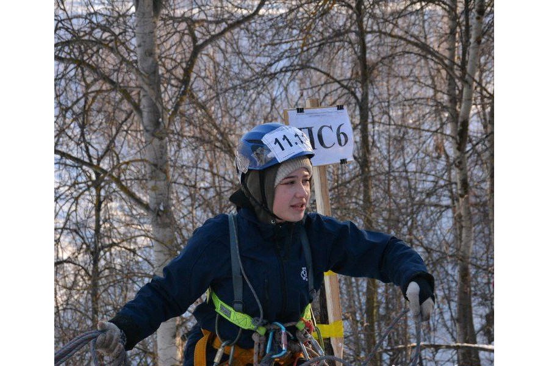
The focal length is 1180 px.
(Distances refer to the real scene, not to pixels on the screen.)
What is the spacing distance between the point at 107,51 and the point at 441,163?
12.5 m

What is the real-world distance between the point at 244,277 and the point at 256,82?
10.7 metres

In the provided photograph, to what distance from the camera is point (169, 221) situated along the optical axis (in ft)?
42.7

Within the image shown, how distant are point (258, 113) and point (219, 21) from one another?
13.7 ft

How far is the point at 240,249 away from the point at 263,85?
417 inches

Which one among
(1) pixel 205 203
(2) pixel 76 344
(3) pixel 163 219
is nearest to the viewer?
(2) pixel 76 344

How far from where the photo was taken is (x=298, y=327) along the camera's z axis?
555 cm

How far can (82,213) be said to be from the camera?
24.9m

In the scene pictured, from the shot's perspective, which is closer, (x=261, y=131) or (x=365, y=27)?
(x=261, y=131)

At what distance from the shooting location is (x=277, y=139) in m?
5.53

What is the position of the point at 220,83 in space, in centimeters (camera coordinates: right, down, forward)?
(-70, -129, 1530)

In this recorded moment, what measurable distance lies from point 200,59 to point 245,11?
1995 millimetres

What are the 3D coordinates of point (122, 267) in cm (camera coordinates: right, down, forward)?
(-195, 108, 1516)

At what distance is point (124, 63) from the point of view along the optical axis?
12.4 metres

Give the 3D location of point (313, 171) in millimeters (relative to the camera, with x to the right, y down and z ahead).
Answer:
(269, -77, 8062)

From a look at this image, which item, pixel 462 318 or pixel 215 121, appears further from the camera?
pixel 462 318

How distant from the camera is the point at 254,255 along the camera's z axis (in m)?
5.38

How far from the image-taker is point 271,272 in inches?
211

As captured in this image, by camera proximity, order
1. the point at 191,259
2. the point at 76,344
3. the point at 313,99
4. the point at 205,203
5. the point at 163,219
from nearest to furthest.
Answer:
the point at 76,344
the point at 191,259
the point at 313,99
the point at 163,219
the point at 205,203

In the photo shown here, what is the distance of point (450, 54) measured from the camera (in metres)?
18.4

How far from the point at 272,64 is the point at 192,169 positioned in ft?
15.3

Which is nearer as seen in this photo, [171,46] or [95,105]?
[171,46]

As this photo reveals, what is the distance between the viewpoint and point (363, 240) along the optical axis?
5738mm
